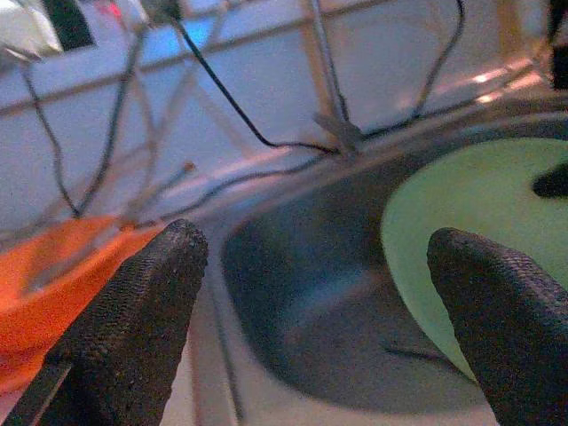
camera range to the spot at pixel 451,232	9.7 centimetres
the spot at pixel 119,158 to the spot at pixel 274,138 dist	21.9 centimetres
the spot at pixel 274,138/the spot at pixel 183,401 farther from lens	the spot at pixel 274,138
nearer item, the spot at pixel 152,206 vs the spot at pixel 511,335	the spot at pixel 511,335
the spot at pixel 333,310 camera range	50.8 centimetres
camera range to the spot at pixel 119,158	47.7 centimetres
